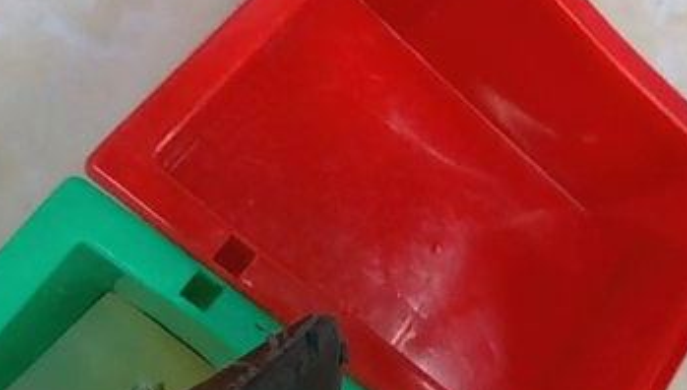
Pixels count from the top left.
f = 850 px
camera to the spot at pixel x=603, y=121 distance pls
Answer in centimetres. 25.4 cm.
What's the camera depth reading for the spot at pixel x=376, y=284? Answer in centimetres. 27.7 cm.
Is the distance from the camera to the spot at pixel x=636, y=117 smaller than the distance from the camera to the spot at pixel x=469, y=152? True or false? True.
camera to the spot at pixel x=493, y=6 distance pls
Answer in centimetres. 24.4 cm.
